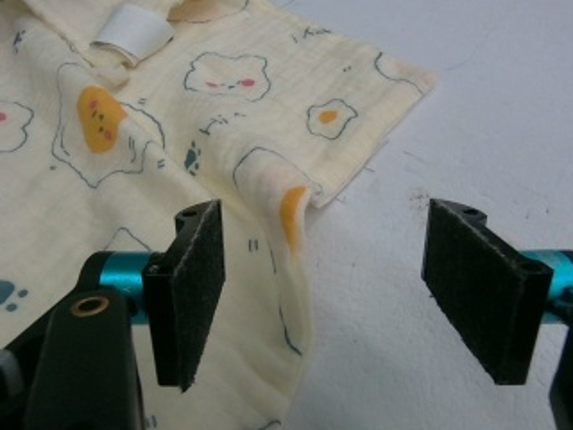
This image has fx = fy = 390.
Please tell me the depth of point (x=568, y=24) as seen from the camera. Measure in metres. Just the number.
0.263
How far does the camera sit from point (x=403, y=291) (metres)? Just the number.
0.145
Work out how far point (x=255, y=217) is from the camera's viewpoint. Measure in metres. Just the number.
0.150
I need to know if point (x=253, y=326) is closer than 0.3 m to the camera.
yes
